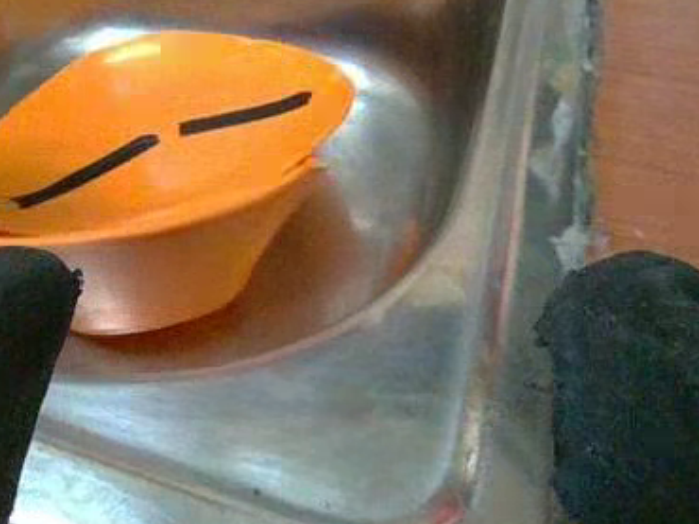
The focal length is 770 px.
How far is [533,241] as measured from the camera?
0.634ft

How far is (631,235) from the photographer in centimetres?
21.2

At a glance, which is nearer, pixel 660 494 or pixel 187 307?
pixel 660 494

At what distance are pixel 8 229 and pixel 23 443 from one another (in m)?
0.28

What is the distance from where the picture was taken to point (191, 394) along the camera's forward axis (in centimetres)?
14.6

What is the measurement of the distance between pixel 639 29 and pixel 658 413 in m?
0.24

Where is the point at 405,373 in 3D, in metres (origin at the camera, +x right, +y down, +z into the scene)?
(0.010, 0.021, 0.147)

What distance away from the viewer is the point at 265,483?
0.440 feet

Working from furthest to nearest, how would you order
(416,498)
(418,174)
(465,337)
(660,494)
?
(418,174) → (465,337) → (416,498) → (660,494)

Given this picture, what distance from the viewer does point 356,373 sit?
0.15 meters

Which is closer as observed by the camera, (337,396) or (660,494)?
(660,494)

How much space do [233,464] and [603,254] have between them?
0.372 feet

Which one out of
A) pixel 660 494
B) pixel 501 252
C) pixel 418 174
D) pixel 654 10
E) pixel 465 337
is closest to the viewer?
pixel 660 494

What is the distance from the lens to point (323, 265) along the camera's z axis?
0.39m

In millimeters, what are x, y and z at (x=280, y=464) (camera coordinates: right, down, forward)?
(-13, 36, 136)

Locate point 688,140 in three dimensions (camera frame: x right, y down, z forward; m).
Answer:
(0.102, -0.037, 0.244)

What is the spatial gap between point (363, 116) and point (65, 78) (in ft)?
0.59

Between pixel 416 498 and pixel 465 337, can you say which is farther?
pixel 465 337

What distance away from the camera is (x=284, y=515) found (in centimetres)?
13.0

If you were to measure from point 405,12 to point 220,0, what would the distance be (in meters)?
0.12

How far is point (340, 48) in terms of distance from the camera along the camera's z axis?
1.544ft

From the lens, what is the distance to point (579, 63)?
0.26 metres

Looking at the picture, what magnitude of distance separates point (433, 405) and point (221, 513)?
0.137 ft
